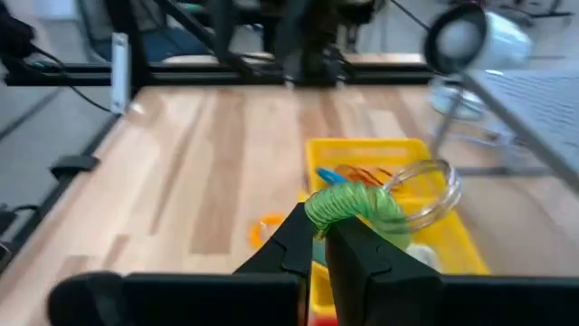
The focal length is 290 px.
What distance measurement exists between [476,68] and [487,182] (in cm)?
17.7

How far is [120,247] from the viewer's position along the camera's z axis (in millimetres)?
326

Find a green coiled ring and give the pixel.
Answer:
[348, 204]

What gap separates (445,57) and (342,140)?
278mm

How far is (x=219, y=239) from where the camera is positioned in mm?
337

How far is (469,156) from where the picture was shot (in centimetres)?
45.4

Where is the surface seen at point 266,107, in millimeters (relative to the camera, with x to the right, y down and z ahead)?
(-43, -111, 562)

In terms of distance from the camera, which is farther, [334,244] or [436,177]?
[436,177]

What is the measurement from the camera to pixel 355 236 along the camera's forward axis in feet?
0.248

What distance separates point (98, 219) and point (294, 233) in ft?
1.199

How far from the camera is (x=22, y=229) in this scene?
339 millimetres

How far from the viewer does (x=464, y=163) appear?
1.445 feet

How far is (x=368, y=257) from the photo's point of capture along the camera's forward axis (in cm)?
6.5

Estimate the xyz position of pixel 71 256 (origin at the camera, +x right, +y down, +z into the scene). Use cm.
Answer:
(-23.7, 9.9, 31.6)

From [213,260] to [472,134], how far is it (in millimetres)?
461

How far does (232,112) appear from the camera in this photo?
54.6 centimetres

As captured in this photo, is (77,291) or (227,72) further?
(227,72)

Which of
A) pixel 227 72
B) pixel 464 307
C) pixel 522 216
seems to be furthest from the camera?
pixel 227 72
